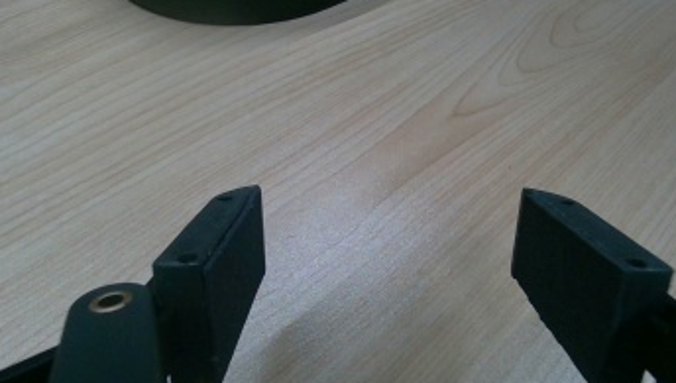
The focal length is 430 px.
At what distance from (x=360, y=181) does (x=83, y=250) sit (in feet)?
0.294

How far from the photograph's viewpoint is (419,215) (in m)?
0.141

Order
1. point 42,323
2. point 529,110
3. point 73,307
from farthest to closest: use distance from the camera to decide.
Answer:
point 529,110 > point 42,323 > point 73,307

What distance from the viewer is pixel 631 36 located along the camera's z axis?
0.679 feet

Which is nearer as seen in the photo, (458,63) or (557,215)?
(557,215)

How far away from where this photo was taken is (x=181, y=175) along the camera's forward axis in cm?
14.9

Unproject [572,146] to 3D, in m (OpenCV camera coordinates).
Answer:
(0.091, -0.017, 0.161)

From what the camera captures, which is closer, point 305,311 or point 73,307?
point 73,307

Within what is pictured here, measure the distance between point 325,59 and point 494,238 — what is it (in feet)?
0.351

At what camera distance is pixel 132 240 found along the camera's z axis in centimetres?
13.3

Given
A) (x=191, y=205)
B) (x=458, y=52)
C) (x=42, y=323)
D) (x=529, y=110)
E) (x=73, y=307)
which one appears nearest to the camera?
(x=73, y=307)

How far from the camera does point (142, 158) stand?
15.3 centimetres

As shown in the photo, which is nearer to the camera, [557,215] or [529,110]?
[557,215]

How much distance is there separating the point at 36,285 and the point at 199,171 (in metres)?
0.058

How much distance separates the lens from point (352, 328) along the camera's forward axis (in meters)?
0.118

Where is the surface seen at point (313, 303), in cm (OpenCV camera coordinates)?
(-0.7, 3.2, 12.2)

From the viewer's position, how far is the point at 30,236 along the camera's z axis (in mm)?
133

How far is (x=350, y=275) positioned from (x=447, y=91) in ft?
0.311

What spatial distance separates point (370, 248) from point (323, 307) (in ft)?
0.078

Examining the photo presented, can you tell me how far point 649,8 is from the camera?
0.223 m

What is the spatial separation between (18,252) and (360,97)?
12.8 centimetres

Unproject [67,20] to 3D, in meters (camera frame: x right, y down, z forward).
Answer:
(-0.127, -0.080, 0.202)

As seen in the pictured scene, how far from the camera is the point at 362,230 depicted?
5.39 inches
